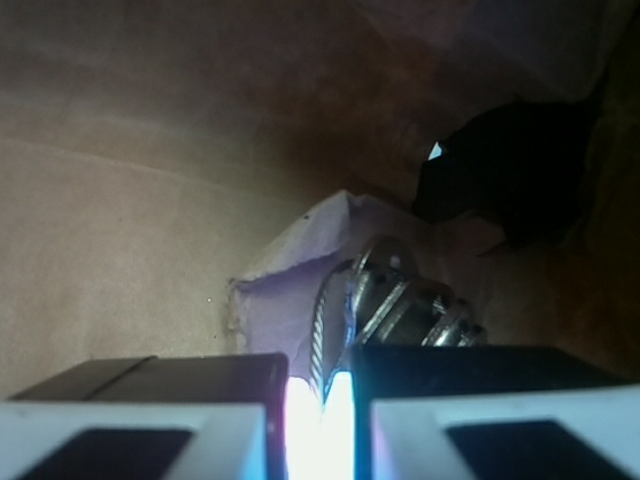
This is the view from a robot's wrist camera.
Input: Along the viewing direction, how far away is the surface at x=286, y=156?
Output: 9.7cm.
Input: How much distance separates the camera from the surface at x=401, y=204?
Output: 10.0cm.
Input: From this vantage point, how far off is the surface at x=71, y=269?
Output: 6.7cm.
Input: What depth would a depth sensor at the camera report for the purple scrap located at x=283, y=281?
Output: 7.4cm.
Input: Is the surface at x=241, y=196 at less than 4cm from the camera?
Output: No.
Input: How far from the camera would you say the surface at x=324, y=16 is?
Output: 7.8cm.
Input: So how far is the surface at x=241, y=196 from the purple scrap located at x=283, y=281?
Output: 2.6cm.
